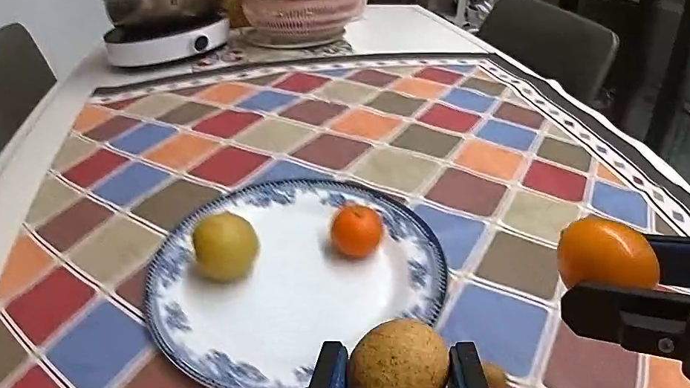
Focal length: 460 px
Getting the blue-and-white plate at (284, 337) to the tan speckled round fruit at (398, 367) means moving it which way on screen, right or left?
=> Right.
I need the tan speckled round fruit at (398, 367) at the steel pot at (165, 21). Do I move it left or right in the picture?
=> Left.
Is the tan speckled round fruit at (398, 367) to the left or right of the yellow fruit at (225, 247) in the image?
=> Right.
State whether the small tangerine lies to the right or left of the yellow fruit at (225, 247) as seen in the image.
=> Right.
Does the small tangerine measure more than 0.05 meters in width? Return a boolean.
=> False
